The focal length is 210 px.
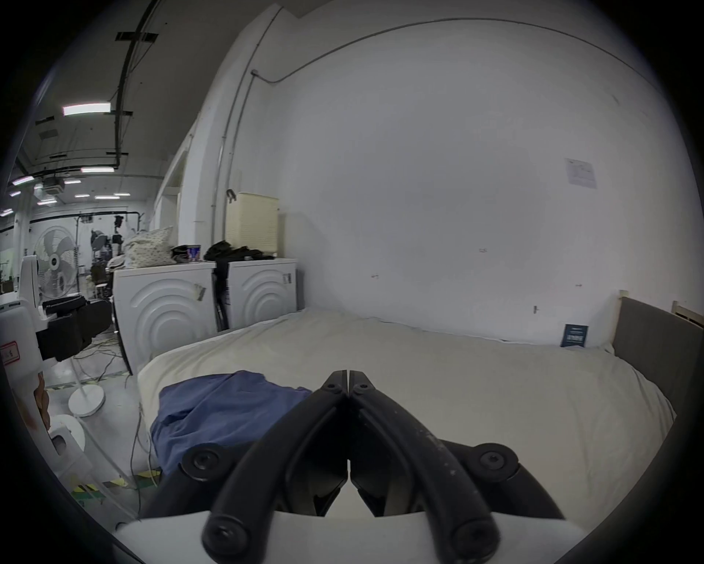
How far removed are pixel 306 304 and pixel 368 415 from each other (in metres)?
1.656

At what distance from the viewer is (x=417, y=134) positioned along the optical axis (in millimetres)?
1048

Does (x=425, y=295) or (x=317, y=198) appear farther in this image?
(x=317, y=198)

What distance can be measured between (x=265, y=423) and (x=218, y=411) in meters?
0.133

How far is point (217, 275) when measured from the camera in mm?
1032

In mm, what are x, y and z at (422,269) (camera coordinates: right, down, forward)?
(401, -77, 1154)

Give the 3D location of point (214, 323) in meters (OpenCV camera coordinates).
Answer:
(-0.771, 0.228, 0.985)

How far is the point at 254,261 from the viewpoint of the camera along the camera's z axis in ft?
3.899

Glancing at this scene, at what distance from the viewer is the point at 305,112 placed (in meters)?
1.492

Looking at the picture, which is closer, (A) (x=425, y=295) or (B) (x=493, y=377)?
(B) (x=493, y=377)

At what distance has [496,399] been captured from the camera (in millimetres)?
450

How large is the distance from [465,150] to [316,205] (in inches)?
43.85

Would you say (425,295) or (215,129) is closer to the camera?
(425,295)

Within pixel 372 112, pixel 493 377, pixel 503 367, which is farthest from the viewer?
pixel 372 112

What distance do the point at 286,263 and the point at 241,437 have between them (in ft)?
4.038

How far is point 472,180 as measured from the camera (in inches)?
36.81

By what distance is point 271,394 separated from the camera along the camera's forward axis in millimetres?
483

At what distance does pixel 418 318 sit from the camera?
1.184 m

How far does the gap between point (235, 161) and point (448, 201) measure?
2.039 m

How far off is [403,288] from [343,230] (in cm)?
57.1

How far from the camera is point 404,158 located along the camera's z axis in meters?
1.121

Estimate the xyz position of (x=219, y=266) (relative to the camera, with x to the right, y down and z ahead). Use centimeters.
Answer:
(-76.8, -9.6, 104.4)

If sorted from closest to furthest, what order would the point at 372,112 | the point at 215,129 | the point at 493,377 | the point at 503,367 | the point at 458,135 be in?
1. the point at 493,377
2. the point at 503,367
3. the point at 458,135
4. the point at 372,112
5. the point at 215,129
